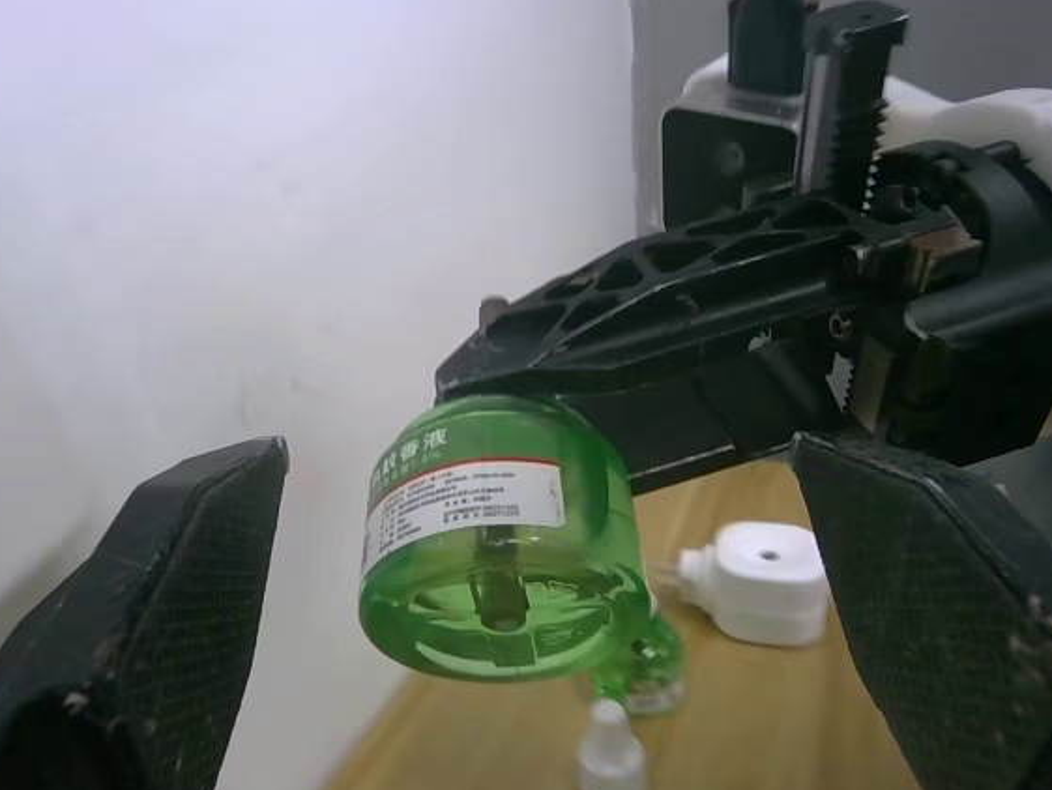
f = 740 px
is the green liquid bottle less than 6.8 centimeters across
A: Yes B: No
A
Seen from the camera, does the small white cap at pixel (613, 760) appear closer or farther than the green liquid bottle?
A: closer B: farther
B
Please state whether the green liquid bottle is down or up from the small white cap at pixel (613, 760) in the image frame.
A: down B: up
B
